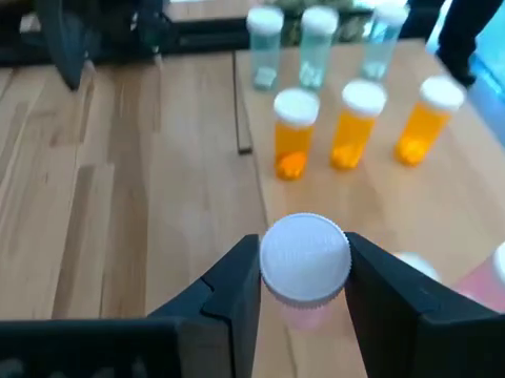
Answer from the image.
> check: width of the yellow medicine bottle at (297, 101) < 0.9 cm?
No.
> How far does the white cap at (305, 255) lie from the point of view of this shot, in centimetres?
~9.3 cm.
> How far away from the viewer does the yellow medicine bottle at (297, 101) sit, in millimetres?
~199 mm.
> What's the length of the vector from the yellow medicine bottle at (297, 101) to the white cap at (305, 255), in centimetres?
~12.7 cm.
